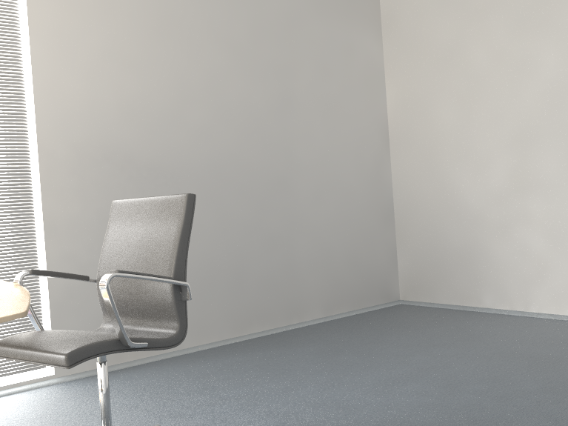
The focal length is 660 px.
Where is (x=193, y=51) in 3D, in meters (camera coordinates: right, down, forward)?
(-0.63, -1.13, 4.63)

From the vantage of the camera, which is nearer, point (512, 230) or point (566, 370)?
point (566, 370)

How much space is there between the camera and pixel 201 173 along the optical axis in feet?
15.2

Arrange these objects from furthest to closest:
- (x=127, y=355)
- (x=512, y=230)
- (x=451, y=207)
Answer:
(x=451, y=207), (x=512, y=230), (x=127, y=355)

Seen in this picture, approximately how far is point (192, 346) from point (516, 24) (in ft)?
10.9

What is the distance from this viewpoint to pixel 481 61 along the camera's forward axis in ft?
16.6

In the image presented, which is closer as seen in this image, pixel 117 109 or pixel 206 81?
pixel 117 109

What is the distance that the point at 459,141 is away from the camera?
528 cm

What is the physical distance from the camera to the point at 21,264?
3.92 metres

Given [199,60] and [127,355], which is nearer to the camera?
[127,355]

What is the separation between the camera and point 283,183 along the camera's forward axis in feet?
16.7

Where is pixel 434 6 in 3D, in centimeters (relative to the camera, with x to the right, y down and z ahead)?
(124, -171, 539)

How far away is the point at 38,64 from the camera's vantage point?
3.95m

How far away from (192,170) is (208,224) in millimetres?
401

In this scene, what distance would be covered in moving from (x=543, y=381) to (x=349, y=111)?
2.96 m

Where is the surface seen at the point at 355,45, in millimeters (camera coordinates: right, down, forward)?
(619, -1442, 5638)

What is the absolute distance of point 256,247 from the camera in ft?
16.1

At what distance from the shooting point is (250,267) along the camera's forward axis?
16.0ft

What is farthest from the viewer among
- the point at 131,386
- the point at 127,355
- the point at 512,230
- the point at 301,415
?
the point at 512,230

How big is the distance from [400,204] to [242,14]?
215 centimetres

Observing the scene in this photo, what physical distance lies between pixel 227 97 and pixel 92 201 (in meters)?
1.29

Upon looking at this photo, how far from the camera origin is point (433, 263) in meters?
5.57

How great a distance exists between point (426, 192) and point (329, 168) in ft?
2.89
